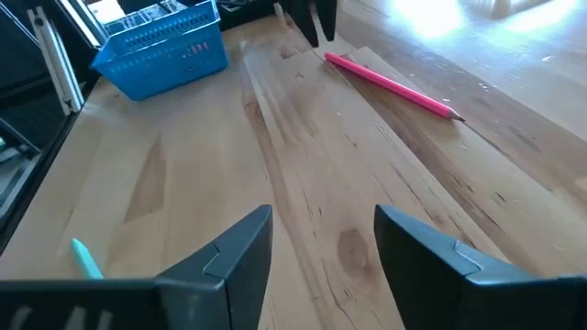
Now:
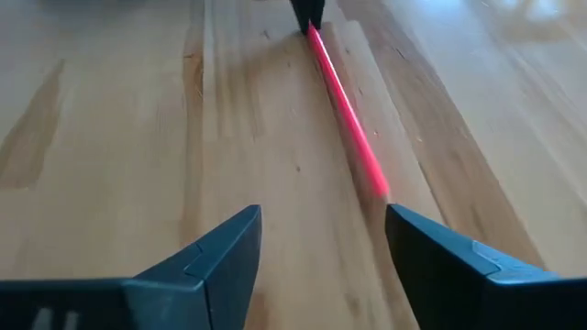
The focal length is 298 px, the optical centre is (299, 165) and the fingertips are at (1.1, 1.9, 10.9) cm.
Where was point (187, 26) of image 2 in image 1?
[240, 88]
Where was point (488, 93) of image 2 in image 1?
[494, 57]
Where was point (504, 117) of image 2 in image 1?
[517, 67]
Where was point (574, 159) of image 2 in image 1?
out of view
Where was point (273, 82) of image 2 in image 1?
[315, 100]
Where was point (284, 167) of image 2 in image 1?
[343, 147]
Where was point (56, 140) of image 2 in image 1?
[168, 178]
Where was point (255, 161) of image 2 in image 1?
[319, 151]
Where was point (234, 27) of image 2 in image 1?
[274, 79]
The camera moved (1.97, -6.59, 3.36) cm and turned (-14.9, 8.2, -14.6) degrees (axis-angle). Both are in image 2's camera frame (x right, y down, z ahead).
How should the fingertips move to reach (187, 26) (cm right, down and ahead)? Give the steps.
Same point in image 1: (240, 88)
Lens distortion: small
Corrected for the turn = (240, 88) rotated by (14.9, -8.2, 14.6) degrees = (220, -28)
Shift in y = -28 - 26 = -54 px
Pixels from centre = -28 - 165 = -193 px
Depth = (focal length * move down - pixels from centre * move ahead) / shift = (298 * (-6.59) - (-193) * 3.36) / (-54) = (-1963.82 - (-648.48)) / (-54) = -1315.34 / (-54) = 24.4 cm
Right of the camera = (x - centre x) * depth / focal length = (187 - 299) * 24.4 / 298 = -9.2 cm
Down from the camera = (y - centre y) * depth / focal length = (26 - 165) * 24.4 / 298 = -11.4 cm
Offset = (right, down, depth) - fingertips = (-9.2, -11.4, 24.4) - (1.1, 1.9, 10.9) = (-10.3, -13.3, 13.5) cm
Between the fingers? no
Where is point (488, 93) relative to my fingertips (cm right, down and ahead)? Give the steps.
Same point in image 1: (494, 57)
Lens distortion: small
Corrected for the turn = (494, 57) rotated by (14.9, -8.2, 14.6) degrees = (486, 26)
Shift in y = 26 - 93 = -67 px
Pixels from centre = 26 - 165 = -139 px
Depth = (focal length * move down - pixels from centre * move ahead) / shift = (298 * (-6.59) - (-139) * 3.36) / (-67) = (-1963.82 - (-467.04)) / (-67) = -1496.78 / (-67) = 22.3 cm
Right of the camera = (x - centre x) * depth / focal length = (488 - 299) * 22.3 / 298 = 14.1 cm
Down from the camera = (y - centre y) * depth / focal length = (93 - 165) * 22.3 / 298 = -5.4 cm
Offset = (right, down, depth) - fingertips = (14.1, -5.4, 22.3) - (1.1, 1.9, 10.9) = (13.0, -7.3, 11.4) cm
Between the fingers? no
